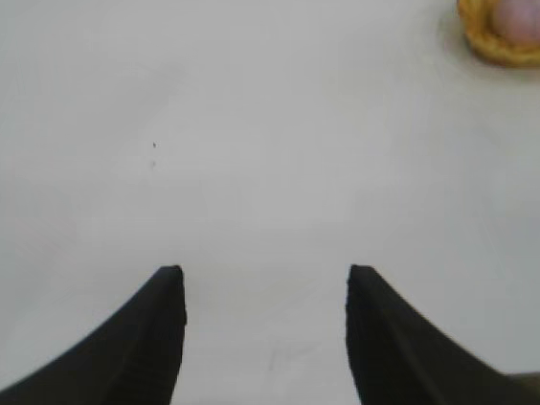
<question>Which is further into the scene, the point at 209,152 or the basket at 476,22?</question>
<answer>the basket at 476,22</answer>
